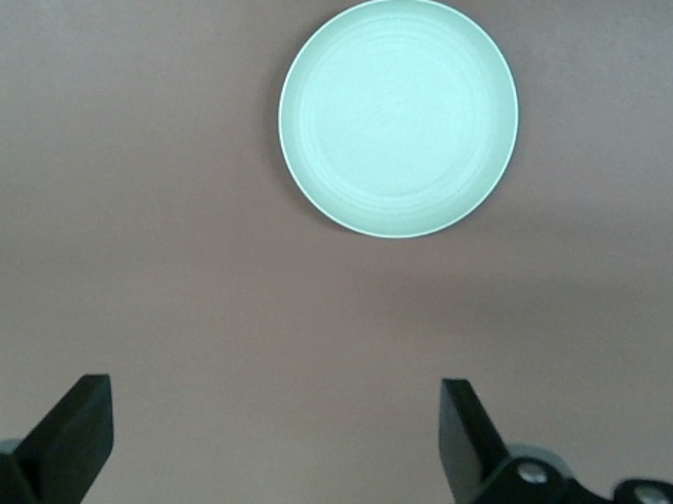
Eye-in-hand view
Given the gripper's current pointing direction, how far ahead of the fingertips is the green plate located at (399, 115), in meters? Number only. 0.391
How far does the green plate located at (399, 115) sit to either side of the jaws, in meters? right by 0.094
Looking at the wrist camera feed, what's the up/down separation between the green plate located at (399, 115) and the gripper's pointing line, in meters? up by 0.085
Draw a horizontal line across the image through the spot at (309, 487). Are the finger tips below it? no
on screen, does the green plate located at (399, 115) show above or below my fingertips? above
